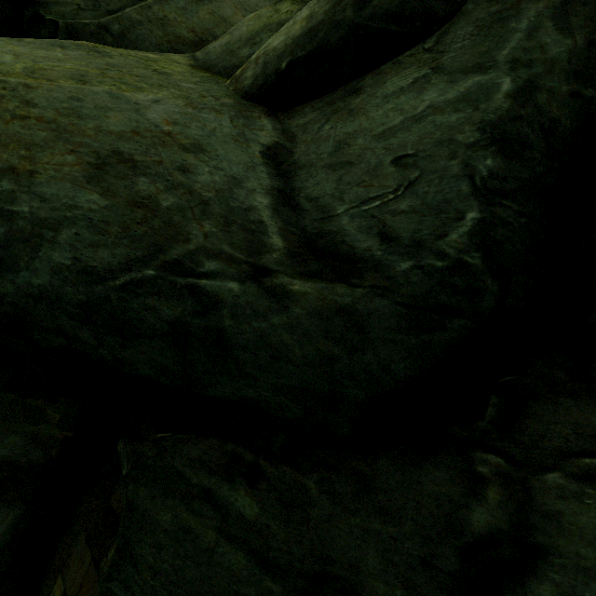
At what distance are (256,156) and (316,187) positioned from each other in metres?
0.28

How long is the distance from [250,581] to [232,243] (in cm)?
125

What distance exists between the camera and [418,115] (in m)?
1.01

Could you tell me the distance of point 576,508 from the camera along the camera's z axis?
88cm

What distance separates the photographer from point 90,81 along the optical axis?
126cm

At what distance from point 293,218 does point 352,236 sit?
230 millimetres

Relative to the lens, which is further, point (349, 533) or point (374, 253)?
point (349, 533)

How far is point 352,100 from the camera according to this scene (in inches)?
45.2

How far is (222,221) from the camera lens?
1023 mm

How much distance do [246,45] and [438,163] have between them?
4.31ft

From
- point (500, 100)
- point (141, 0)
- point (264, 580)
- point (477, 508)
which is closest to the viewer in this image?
point (500, 100)

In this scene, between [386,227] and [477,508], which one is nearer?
[386,227]

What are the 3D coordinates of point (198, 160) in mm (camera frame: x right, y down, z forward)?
(-372, -515, 1117)

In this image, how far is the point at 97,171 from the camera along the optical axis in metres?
1.06

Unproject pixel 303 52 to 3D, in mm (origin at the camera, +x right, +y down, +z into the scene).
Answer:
(20, -955, 1160)

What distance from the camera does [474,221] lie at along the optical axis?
84 cm

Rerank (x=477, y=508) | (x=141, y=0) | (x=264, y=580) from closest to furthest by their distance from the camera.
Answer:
(x=477, y=508) → (x=264, y=580) → (x=141, y=0)

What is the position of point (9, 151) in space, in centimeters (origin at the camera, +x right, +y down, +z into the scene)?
(-102, -52, 105)

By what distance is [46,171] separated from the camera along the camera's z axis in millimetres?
1042

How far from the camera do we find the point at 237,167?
1.13m

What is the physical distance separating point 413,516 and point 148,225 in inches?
53.8

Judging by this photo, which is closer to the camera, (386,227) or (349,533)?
(386,227)

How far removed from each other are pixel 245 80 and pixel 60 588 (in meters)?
4.92
